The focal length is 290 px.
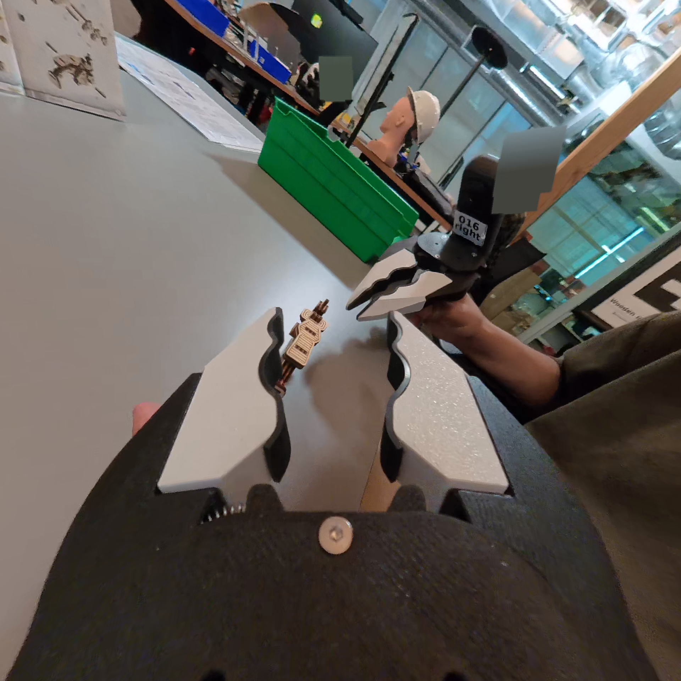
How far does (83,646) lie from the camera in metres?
0.039

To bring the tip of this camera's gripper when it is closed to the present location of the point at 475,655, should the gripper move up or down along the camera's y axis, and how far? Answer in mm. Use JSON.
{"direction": "down", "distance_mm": 57}

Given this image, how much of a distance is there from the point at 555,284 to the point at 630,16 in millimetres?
3126

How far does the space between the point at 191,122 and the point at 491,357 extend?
22.45 inches

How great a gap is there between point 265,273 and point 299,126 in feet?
1.025

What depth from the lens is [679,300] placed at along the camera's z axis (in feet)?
1.781

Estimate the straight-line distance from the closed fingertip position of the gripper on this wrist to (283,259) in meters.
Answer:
0.215

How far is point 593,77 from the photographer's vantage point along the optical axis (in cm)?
329.5

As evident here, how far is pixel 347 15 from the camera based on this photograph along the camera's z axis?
455.5 cm

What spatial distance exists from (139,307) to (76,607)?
0.172 meters

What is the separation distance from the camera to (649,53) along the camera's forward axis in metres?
2.567

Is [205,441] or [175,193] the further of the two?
[175,193]

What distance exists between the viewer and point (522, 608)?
0.138 feet

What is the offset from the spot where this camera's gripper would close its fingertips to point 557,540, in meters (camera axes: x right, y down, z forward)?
(0.040, 0.052, -0.099)

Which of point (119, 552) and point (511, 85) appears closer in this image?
point (119, 552)

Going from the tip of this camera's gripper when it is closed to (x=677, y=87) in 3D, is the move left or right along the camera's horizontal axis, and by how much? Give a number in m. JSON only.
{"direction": "right", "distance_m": 2.231}

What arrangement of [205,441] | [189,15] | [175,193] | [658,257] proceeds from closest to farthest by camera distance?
[205,441], [175,193], [658,257], [189,15]

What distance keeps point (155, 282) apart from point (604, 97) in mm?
4787

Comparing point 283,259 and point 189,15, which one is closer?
point 283,259

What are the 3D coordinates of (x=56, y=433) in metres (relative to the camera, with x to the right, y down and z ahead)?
(-0.118, 0.039, 0.118)

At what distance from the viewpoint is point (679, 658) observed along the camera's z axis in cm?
14.5

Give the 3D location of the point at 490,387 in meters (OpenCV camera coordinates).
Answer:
(0.222, 0.070, 0.424)

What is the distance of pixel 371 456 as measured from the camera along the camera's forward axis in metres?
0.217

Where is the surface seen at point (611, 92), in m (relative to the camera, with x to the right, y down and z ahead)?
(2.811, -2.569, 2.962)

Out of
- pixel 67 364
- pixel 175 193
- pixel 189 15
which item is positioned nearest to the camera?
pixel 67 364

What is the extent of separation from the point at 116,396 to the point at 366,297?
0.198 meters

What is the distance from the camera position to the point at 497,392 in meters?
0.425
